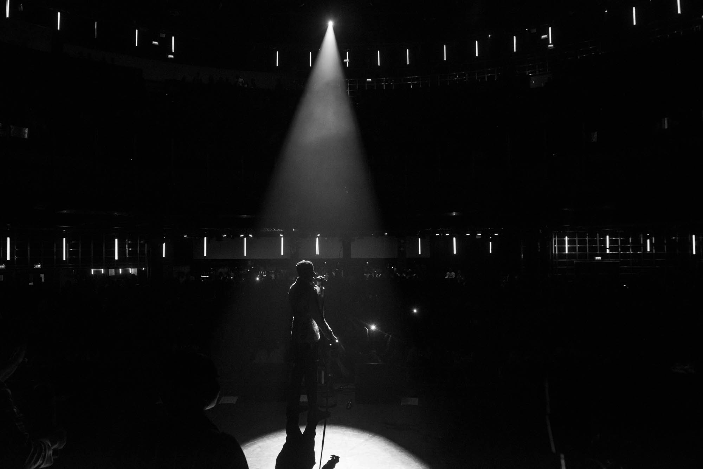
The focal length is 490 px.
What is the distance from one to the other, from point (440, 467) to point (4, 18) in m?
22.1

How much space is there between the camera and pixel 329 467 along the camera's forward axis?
422cm

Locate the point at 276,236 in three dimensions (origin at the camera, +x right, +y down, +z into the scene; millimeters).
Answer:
(-3895, 110, 25422)

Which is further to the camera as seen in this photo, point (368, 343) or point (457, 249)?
point (457, 249)

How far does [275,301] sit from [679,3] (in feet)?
57.7

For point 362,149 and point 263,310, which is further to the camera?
point 362,149

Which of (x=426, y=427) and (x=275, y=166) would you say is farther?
(x=275, y=166)

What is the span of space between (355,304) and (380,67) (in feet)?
54.0

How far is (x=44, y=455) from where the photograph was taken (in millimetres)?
2043

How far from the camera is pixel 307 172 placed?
786 inches

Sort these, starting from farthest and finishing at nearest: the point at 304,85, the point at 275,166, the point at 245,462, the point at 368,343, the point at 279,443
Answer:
the point at 304,85 → the point at 275,166 → the point at 368,343 → the point at 279,443 → the point at 245,462

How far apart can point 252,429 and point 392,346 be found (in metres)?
3.13

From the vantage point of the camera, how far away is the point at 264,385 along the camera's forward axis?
22.1 ft

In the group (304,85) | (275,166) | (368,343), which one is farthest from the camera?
(304,85)

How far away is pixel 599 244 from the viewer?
2072 centimetres

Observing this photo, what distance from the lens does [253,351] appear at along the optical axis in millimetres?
7848

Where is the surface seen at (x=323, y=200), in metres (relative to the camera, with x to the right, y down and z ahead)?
(-1.07, -1.31, 18.86)

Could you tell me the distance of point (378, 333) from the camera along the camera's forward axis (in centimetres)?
801

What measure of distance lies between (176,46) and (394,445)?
76.8ft

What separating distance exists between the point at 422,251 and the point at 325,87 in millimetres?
10333

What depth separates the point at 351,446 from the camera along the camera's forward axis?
482 cm

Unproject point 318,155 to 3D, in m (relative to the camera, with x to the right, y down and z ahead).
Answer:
(-1.40, -3.35, 20.72)

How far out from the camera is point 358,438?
5.07 metres
